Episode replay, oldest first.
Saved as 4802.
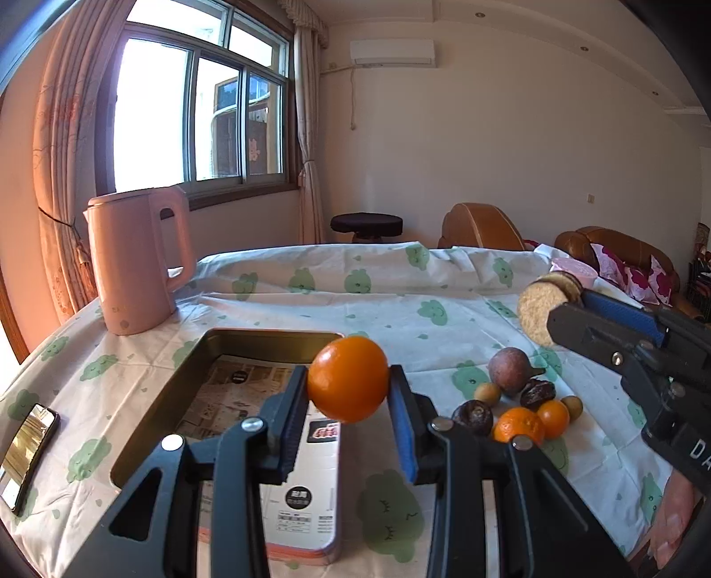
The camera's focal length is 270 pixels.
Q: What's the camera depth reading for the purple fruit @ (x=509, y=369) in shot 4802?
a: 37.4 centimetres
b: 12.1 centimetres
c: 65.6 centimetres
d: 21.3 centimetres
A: d: 21.3 centimetres
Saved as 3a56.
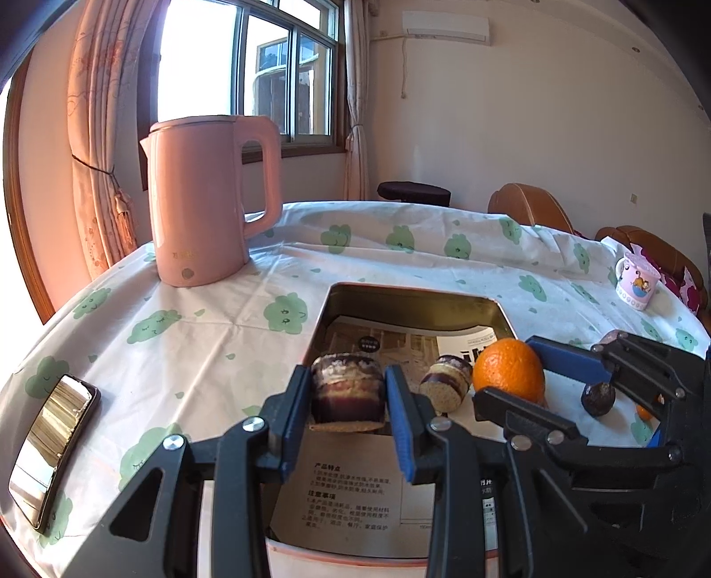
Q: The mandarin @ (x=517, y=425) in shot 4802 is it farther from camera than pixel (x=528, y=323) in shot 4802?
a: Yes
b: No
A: a: Yes
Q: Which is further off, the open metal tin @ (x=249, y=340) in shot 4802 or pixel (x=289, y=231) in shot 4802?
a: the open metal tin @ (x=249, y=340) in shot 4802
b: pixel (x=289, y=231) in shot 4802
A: b: pixel (x=289, y=231) in shot 4802
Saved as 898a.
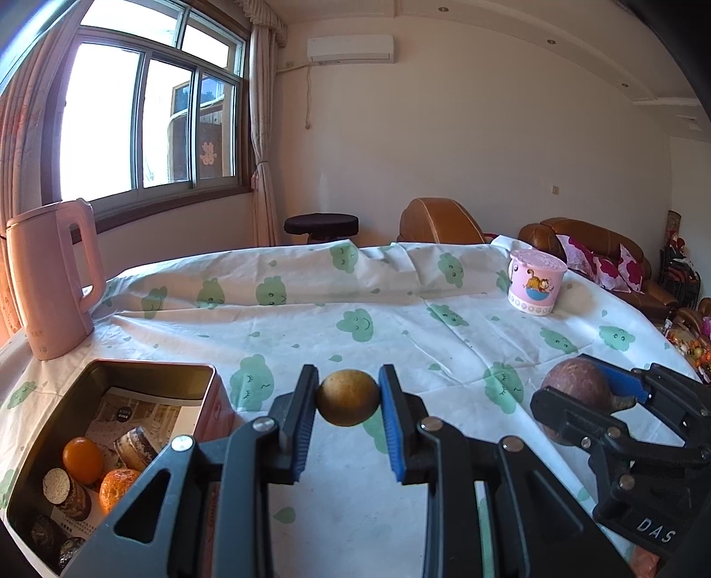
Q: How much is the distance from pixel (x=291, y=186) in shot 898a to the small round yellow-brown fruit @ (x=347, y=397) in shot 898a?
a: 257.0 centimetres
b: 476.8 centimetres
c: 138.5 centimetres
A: a: 257.0 centimetres
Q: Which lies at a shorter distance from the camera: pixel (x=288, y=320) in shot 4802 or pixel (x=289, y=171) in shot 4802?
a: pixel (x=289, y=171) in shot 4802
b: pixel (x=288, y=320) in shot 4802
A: b: pixel (x=288, y=320) in shot 4802
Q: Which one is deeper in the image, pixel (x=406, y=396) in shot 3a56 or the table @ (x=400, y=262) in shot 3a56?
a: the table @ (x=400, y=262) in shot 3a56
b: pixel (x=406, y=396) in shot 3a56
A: a: the table @ (x=400, y=262) in shot 3a56
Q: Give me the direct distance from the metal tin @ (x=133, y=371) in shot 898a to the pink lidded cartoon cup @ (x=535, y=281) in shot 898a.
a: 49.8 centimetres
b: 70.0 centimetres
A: a: 49.8 centimetres
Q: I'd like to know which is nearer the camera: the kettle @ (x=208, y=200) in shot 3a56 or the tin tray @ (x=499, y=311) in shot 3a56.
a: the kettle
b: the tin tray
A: b: the tin tray
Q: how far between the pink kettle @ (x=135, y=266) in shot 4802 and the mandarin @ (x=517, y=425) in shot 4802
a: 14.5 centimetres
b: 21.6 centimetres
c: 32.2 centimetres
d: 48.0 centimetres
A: d: 48.0 centimetres
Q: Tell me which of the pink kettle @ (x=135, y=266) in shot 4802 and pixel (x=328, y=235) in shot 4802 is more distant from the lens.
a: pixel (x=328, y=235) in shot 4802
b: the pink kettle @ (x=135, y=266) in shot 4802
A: a: pixel (x=328, y=235) in shot 4802
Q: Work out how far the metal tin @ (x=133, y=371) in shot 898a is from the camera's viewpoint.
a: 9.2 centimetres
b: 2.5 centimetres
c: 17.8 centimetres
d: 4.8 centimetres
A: c: 17.8 centimetres
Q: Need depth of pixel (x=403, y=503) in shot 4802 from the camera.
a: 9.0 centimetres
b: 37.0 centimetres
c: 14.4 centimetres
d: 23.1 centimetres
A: c: 14.4 centimetres
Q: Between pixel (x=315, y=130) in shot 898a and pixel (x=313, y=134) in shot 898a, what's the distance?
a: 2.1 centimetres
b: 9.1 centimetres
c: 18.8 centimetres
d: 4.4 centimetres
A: d: 4.4 centimetres
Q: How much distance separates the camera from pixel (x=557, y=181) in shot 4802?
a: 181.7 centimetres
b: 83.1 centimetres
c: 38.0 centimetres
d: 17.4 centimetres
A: a: 181.7 centimetres
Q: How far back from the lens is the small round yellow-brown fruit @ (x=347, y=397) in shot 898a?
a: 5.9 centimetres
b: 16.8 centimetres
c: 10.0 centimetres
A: c: 10.0 centimetres
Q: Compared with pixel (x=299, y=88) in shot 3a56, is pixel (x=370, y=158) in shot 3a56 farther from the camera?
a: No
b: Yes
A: b: Yes
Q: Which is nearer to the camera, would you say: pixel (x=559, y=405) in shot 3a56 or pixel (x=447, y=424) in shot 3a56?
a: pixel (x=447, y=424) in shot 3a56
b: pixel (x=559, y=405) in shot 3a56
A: a: pixel (x=447, y=424) in shot 3a56
